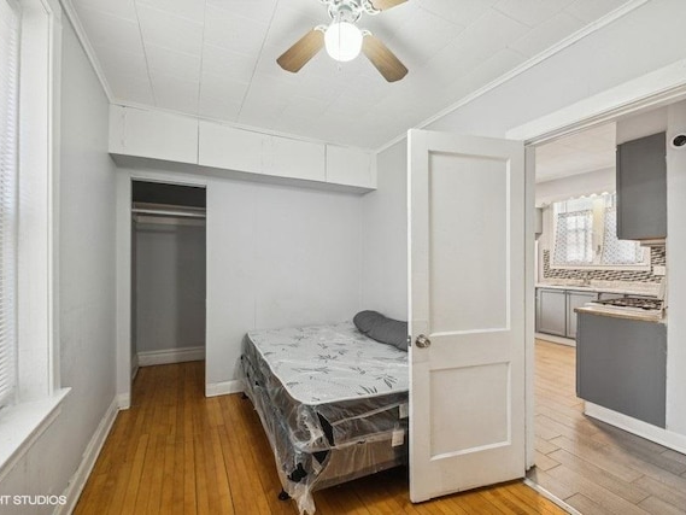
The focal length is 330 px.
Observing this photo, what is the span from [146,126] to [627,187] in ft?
13.5

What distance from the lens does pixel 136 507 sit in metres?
1.83

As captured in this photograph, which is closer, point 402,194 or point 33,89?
point 33,89

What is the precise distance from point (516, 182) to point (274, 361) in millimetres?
2078

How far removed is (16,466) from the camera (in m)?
1.24

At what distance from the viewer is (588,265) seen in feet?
18.1

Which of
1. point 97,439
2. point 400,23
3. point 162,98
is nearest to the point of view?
point 400,23

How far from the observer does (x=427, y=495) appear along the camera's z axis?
73.8 inches

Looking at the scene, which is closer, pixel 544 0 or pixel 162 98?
pixel 544 0

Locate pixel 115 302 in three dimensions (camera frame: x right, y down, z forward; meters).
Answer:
(-2.03, 0.40, 3.02)

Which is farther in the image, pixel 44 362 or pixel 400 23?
pixel 400 23

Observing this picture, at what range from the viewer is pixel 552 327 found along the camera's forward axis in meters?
5.41

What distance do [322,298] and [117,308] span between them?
2004 mm

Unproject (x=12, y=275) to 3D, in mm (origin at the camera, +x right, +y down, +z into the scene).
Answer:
(-1388, 76, 1431)

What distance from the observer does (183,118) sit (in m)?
3.02

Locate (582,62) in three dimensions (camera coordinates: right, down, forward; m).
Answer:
(1.33, -1.08, 1.83)

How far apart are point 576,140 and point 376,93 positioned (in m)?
2.67

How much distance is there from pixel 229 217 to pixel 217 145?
0.74m

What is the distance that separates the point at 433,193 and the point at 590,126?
93 cm

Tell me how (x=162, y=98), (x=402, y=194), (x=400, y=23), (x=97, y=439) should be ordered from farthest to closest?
(x=402, y=194)
(x=162, y=98)
(x=97, y=439)
(x=400, y=23)

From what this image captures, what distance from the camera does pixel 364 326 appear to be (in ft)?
11.4

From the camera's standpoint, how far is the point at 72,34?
1.83 meters

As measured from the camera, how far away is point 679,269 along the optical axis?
2333 millimetres
